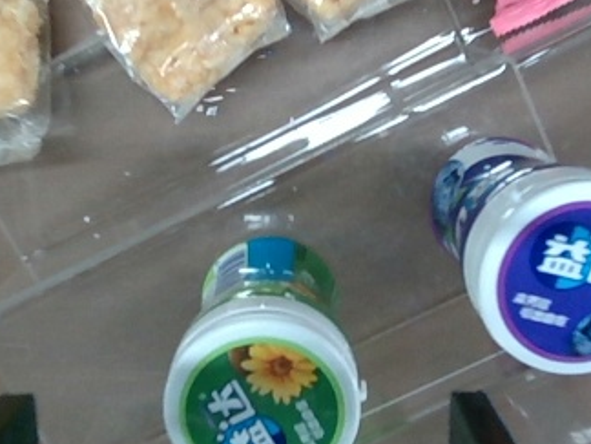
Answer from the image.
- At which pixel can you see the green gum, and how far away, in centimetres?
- (263, 390), 19.5cm
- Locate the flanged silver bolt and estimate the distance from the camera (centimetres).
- This photo doesn't show any flanged silver bolt.
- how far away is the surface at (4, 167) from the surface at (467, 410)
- about 29.1cm
